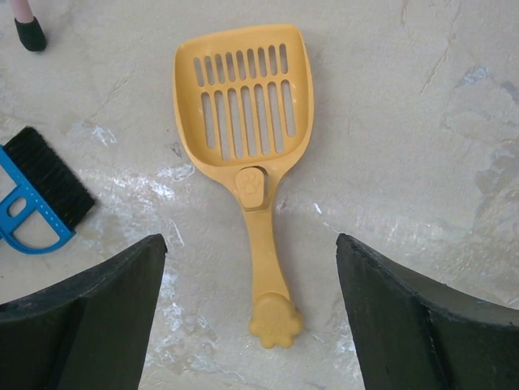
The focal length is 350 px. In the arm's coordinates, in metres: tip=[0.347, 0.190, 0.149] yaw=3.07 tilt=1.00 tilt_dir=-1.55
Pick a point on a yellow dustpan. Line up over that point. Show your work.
Yellow dustpan: at (251, 129)
Spot straight below the gripper: (269, 263)
Gap right in the image: about -0.015 m
Gap up in the image: about 0.108 m
Image right, in the arm's axes = (cos(yaw), sin(yaw)) = (cos(3.07), sin(3.07)) = (-0.997, 0.072)
Image up, in the arm's axes = (-sin(yaw), cos(yaw)) = (-0.072, -0.997)
Move = gap right * image right + gap up * image up = -0.015 * (-0.997, 0.072) + 0.108 * (-0.072, -0.997) = (0.007, -0.109) m
New position = tip + move = (0.347, 0.190) + (0.007, -0.109) = (0.354, 0.081) m
Length of the move = sqrt(0.007^2 + (-0.109)^2) = 0.109 m
Already lined up (within 0.02 m)? 0.109 >= 0.02, so no
